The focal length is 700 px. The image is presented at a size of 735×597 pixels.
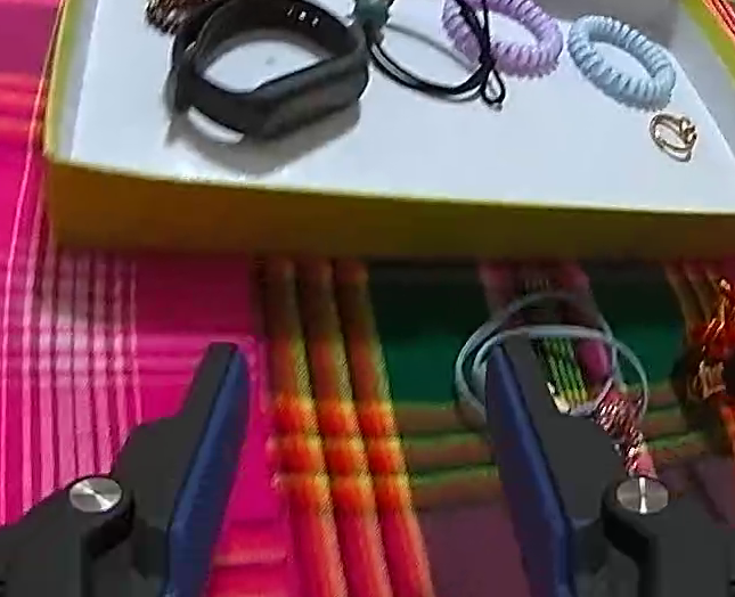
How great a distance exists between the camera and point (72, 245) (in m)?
0.169

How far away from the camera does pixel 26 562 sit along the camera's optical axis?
6.9cm

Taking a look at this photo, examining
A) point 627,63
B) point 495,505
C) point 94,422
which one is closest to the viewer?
point 94,422

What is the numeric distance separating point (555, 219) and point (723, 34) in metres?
0.181

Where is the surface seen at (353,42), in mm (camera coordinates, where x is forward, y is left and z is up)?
(219, 5, 83)

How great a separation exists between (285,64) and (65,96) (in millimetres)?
83

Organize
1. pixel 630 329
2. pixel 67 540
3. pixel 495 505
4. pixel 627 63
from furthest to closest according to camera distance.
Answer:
pixel 627 63, pixel 630 329, pixel 495 505, pixel 67 540

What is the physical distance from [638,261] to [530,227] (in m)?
0.061

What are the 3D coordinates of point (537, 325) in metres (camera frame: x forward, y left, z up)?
(0.205, -0.050, -0.009)

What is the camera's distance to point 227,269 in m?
0.182

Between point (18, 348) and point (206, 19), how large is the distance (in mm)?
117

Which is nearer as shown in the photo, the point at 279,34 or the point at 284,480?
the point at 284,480

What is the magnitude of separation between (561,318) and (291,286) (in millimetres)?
83

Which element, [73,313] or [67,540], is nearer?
[67,540]

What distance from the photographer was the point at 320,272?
0.191m

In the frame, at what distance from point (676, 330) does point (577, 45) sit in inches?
5.28

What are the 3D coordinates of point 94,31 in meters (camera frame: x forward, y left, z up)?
(0.210, 0.092, 0.087)

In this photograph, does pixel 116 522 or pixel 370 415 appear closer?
pixel 116 522

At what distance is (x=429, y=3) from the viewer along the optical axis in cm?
27.0

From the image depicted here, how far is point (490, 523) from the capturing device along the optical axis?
0.169m

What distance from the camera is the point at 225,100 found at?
190mm

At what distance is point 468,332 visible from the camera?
0.646 feet

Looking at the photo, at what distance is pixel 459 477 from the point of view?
6.83 inches
